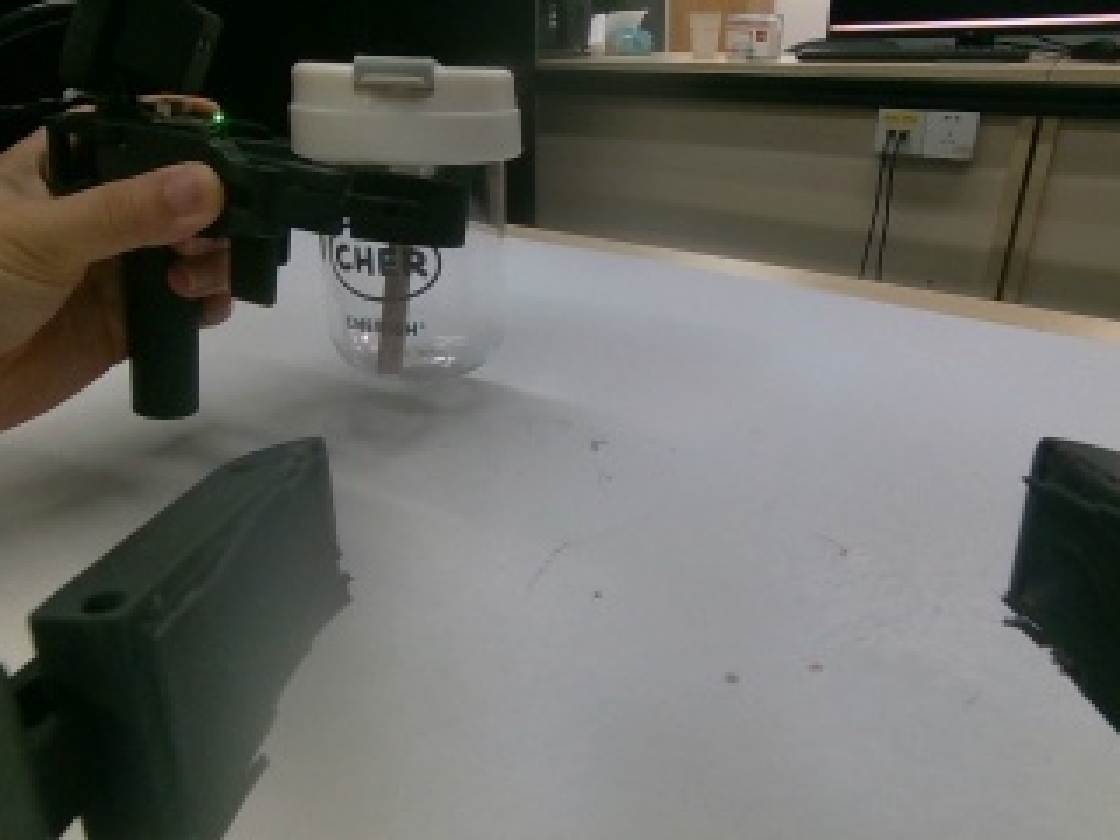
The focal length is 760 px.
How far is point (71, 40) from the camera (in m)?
0.232
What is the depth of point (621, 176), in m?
1.667
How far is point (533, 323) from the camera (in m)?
0.416
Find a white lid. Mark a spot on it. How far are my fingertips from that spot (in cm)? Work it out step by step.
Where the fingertips would meet: pixel (668, 463), depth ≈ 11.2 cm
White lid: pixel (400, 113), depth ≈ 25.2 cm
Forward = object depth - fingertip depth = 25.2 - 11.2 = 14.0 cm
Right of the fingertips ≈ -7.8 cm
Down from the fingertips ≈ -10.8 cm
Straight-line distance = sqrt(forward^2 + right^2 + down^2) = sqrt(14.0^2 + (-7.8)^2 + (-10.8)^2) = 19.3 cm
